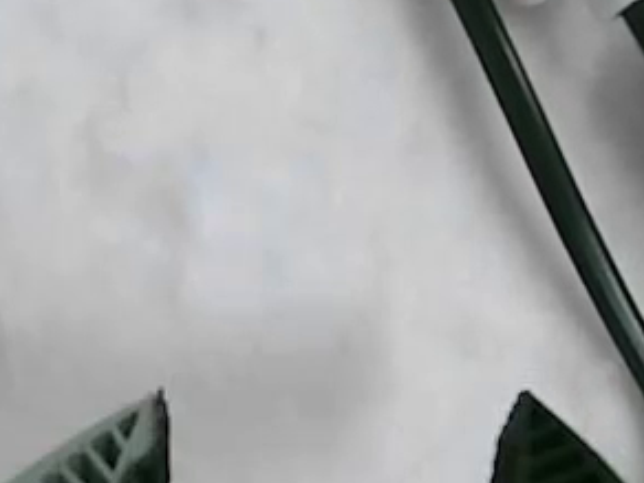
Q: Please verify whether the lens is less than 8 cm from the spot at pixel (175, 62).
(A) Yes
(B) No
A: B
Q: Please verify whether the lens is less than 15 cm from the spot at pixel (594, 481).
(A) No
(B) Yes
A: B
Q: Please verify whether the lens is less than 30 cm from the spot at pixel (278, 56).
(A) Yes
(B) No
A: A
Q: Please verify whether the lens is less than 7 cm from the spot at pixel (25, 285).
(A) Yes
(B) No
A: B
